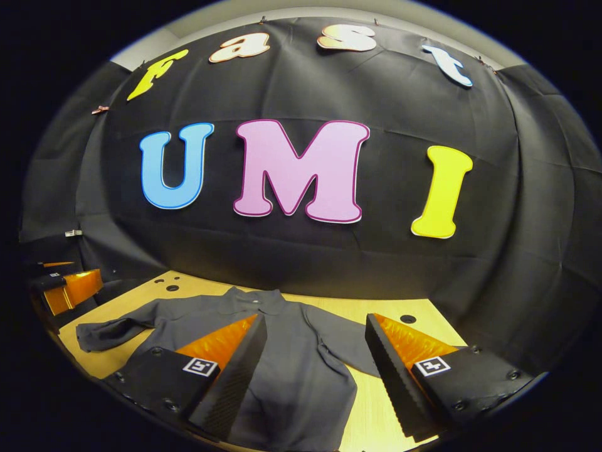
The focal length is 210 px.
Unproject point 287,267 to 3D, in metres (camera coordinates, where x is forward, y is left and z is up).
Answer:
(0.621, 0.044, -0.147)

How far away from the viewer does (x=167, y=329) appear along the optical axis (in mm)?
388

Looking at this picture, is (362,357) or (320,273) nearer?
(362,357)

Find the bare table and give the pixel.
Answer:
[368, 408]

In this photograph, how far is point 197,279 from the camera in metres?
0.711

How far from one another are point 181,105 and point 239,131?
28.1 centimetres

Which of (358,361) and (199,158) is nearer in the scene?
(358,361)

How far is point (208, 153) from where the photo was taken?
0.516 metres

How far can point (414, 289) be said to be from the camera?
60.4cm

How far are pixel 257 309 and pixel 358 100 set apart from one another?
2.532 ft

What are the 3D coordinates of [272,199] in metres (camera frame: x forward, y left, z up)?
(0.548, 0.080, 0.082)

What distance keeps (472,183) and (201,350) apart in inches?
29.72

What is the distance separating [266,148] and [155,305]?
2.057 feet

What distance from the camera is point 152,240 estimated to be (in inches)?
24.90

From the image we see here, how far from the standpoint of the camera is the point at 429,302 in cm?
61.2

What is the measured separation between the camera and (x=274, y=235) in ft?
1.896

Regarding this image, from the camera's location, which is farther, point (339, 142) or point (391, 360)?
point (339, 142)

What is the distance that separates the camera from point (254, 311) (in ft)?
1.836
